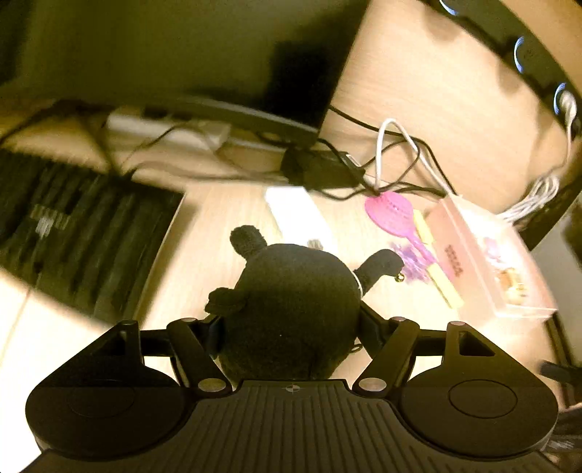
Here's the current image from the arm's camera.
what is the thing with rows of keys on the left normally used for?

it's normally used for typing on a computer.

Depth ordering question: the white oblong box at 298,215 in front of the black keyboard at 73,233 relative to the camera?

nope

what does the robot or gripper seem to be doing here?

it seems to be picking up or holding a dark, rounded object over a desk.

Could you check which is nearer to the camera, point 130,135 or the black plush toy at 291,291?

black plush toy at 291,291

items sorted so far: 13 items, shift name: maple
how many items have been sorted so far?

13 items have been sorted so far.

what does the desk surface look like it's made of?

light-coloured wood

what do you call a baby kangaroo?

a joey

